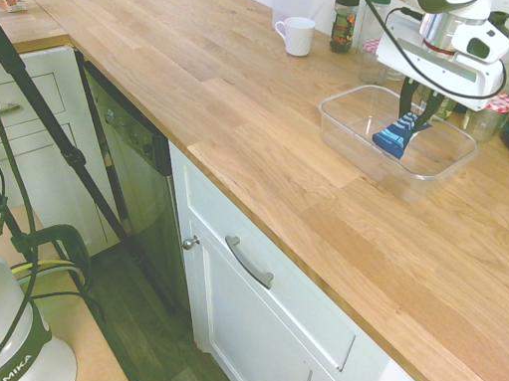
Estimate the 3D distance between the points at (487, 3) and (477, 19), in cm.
2.3
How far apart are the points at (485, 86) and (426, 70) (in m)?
0.09
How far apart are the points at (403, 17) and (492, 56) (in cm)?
15.7
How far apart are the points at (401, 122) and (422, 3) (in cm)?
25.9
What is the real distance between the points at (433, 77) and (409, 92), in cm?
5.5
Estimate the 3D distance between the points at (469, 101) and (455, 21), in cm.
12.4
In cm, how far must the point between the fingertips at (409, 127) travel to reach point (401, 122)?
1.9
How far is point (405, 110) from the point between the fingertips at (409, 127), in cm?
3.7
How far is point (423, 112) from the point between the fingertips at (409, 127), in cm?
5.0
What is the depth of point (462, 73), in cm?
57.4
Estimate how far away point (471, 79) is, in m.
0.57
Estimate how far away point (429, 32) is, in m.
0.56
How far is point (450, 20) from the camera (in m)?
0.53
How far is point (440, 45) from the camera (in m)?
0.56
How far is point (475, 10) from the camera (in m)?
0.52
